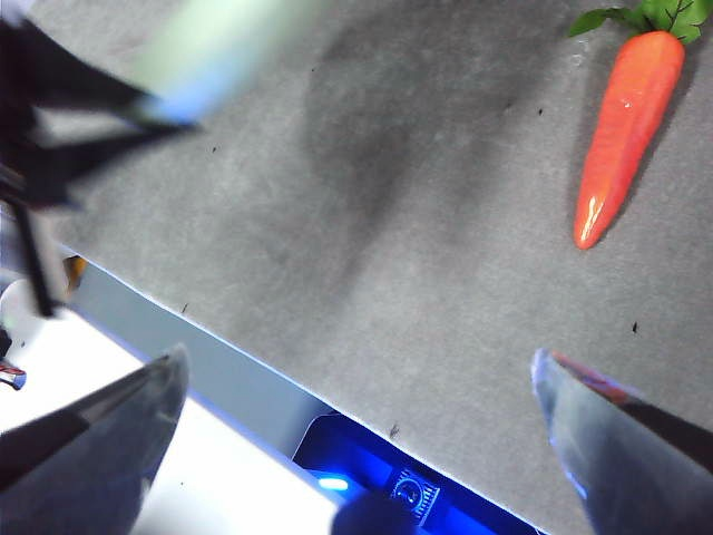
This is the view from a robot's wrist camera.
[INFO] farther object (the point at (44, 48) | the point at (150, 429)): the point at (44, 48)
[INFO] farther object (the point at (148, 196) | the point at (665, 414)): the point at (148, 196)
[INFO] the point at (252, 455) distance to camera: 367 mm
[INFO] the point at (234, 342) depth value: 405 mm
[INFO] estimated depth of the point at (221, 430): 384 mm
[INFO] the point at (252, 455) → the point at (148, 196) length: 279 mm
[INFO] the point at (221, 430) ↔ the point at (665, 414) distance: 346 mm
